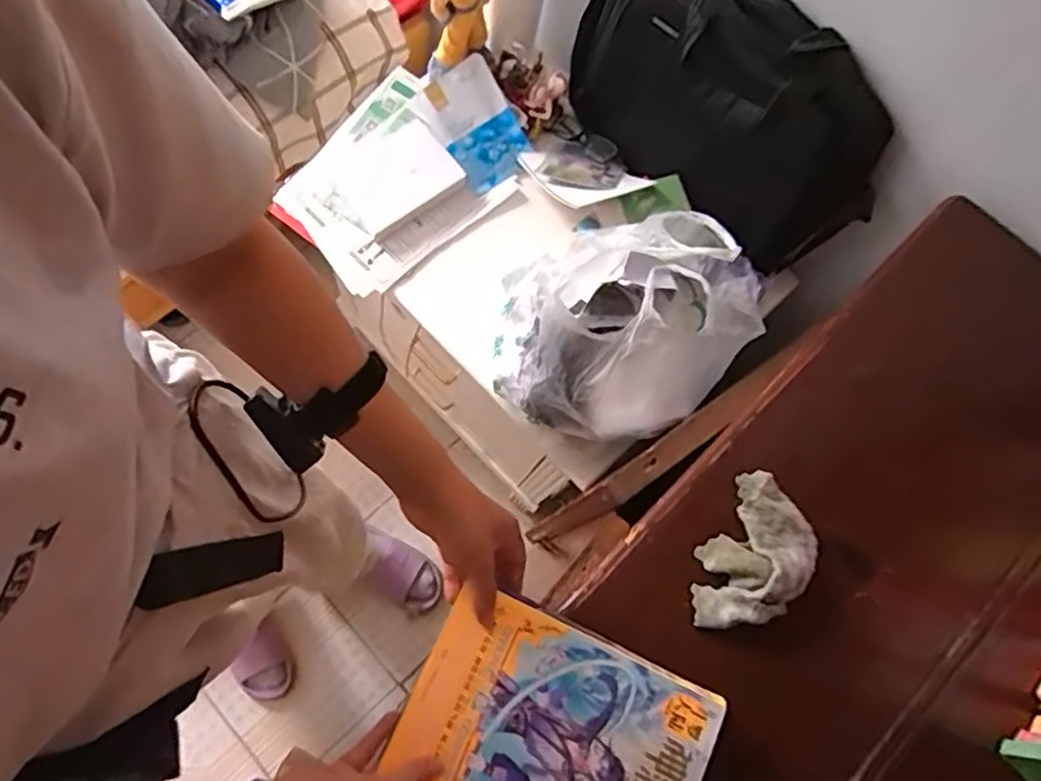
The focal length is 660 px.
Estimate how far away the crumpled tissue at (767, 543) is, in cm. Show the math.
Edges: (755, 470), (755, 626)
Real size: about 13.8 cm
Size in the image = 626 - 470 = 156 px
Distance from the camera = focal length * real size / size in the image = 660 * 13.8 / 156 = 58.4 cm
